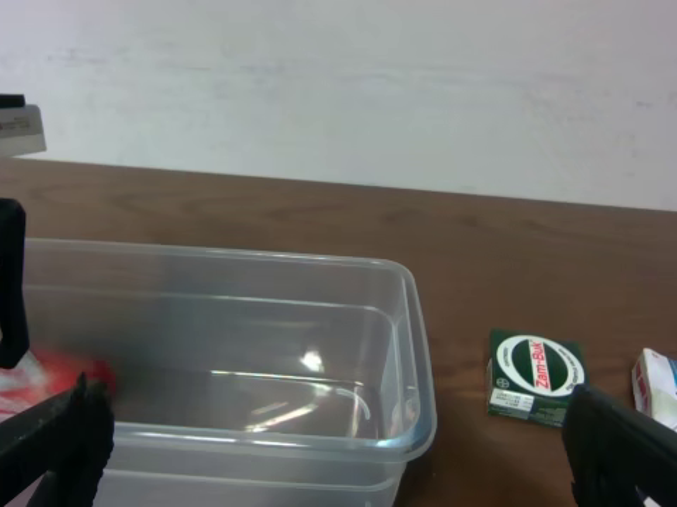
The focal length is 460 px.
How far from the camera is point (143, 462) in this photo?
19.3 centimetres

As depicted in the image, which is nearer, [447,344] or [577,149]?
[447,344]

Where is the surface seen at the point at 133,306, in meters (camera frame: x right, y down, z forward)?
(-0.131, 0.034, 0.291)

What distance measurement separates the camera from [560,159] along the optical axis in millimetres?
546

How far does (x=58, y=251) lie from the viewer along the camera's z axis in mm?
271

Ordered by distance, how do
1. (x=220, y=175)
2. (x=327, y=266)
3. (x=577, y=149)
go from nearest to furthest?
(x=327, y=266)
(x=577, y=149)
(x=220, y=175)

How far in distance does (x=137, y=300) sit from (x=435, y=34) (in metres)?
0.411

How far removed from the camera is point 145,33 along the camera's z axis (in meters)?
0.540

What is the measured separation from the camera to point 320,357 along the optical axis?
0.307 meters

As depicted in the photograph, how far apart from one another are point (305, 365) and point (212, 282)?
87 millimetres

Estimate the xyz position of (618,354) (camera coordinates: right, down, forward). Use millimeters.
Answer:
(215, 77, 349)

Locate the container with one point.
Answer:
[415,369]

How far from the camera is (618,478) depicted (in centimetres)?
8.0

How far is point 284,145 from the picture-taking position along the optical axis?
1.934 ft

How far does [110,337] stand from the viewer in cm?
30.6

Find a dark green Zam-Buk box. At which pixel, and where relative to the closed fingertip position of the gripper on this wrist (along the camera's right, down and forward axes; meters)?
(535,379), offset (0.127, 0.047, 0.199)

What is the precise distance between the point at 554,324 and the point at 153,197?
1.498 feet

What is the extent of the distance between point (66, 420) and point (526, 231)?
19.93 inches

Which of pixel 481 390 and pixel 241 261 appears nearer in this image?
pixel 241 261
